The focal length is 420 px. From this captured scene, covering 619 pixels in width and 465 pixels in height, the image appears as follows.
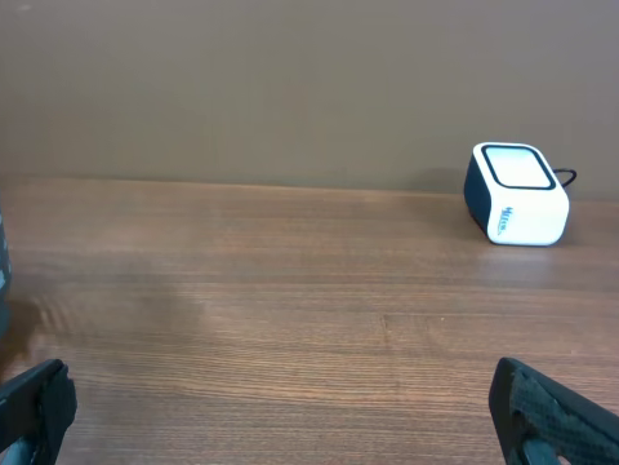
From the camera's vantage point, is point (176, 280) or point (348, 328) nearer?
point (348, 328)

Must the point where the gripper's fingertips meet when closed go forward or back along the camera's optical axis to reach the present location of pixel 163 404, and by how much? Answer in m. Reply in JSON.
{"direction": "forward", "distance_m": 0.192}

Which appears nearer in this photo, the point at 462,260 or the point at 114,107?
the point at 462,260

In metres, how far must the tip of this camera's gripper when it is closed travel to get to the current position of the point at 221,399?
0.22

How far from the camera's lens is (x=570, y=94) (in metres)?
0.58

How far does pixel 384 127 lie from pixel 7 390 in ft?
1.92

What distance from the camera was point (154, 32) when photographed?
0.54m

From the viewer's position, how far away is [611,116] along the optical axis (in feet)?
1.97

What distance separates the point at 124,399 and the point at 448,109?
53.0 cm

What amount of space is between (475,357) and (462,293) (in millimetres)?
85

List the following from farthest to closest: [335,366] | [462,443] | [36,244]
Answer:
[36,244] > [335,366] > [462,443]

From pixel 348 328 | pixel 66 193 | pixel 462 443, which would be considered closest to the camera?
pixel 462 443

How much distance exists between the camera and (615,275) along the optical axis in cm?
46.4

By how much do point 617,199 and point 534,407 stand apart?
2.370 ft

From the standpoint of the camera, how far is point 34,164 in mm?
623

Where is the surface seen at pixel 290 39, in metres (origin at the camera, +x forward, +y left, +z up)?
(0.546, 0.025, 0.252)

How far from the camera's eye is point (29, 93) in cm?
57.1

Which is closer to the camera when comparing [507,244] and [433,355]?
[433,355]

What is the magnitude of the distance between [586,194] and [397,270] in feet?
1.30

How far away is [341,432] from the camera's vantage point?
27.8cm

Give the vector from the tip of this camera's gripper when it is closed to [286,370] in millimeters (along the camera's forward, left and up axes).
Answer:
(226, 11, -72)

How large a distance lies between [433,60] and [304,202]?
0.25m

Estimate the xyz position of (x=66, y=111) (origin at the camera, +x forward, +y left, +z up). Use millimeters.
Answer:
(585, 354, 175)

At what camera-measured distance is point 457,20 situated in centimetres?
53.7

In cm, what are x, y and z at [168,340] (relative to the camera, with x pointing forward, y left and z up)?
(34.0, 11.7, -8.9)

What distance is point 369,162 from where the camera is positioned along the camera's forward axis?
63.0 centimetres

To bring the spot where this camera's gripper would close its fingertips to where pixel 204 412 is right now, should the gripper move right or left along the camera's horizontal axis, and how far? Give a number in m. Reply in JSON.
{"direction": "left", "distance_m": 0.066}
